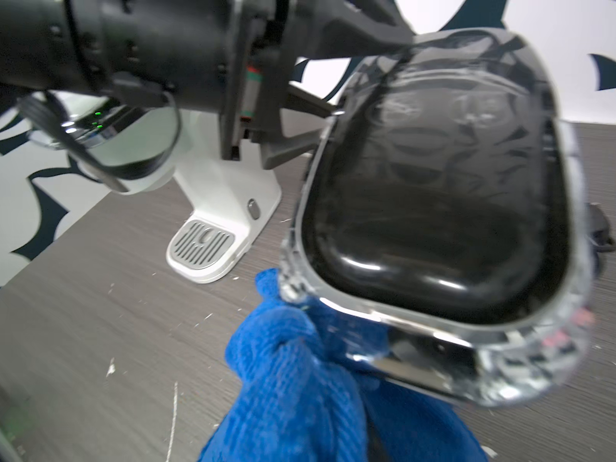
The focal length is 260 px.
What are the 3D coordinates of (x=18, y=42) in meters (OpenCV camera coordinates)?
(-0.106, -0.065, 0.100)

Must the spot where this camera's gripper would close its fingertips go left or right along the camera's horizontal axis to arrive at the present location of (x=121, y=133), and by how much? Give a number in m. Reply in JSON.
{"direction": "left", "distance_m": 0.163}

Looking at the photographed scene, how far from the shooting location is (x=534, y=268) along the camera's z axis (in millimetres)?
67

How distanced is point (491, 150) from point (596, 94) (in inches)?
21.96

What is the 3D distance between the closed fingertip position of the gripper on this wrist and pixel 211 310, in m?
0.297

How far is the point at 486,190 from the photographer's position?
0.082 m

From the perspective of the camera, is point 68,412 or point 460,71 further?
point 68,412

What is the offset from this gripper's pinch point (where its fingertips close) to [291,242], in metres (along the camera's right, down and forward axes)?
(-0.011, -0.048, -0.002)

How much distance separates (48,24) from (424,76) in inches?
6.00

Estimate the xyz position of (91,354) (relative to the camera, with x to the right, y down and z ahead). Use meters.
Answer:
(-0.289, 0.154, 0.356)

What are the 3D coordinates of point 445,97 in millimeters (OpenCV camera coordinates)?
(62, -55, 113)

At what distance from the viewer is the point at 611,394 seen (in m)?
0.212

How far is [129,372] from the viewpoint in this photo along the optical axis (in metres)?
0.328

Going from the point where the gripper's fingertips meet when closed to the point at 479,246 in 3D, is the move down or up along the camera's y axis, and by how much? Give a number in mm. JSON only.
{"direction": "up", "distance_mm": 47}

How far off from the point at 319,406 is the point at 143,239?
0.510m

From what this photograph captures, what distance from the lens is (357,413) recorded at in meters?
0.063

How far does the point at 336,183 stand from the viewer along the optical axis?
0.098 metres

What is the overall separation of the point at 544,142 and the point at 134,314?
1.519 feet

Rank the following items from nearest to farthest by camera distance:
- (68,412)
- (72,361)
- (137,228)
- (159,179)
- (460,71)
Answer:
(460,71), (159,179), (68,412), (72,361), (137,228)

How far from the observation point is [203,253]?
0.385m

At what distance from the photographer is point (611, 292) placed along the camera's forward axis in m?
0.255

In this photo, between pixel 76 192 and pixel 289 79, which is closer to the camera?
pixel 289 79

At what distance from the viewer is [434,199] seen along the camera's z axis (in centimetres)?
8.4

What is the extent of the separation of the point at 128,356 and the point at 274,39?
1.289 ft

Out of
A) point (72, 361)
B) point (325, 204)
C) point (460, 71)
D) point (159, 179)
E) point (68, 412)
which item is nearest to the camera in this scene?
point (325, 204)

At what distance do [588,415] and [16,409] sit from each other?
2.022ft

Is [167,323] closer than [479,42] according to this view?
No
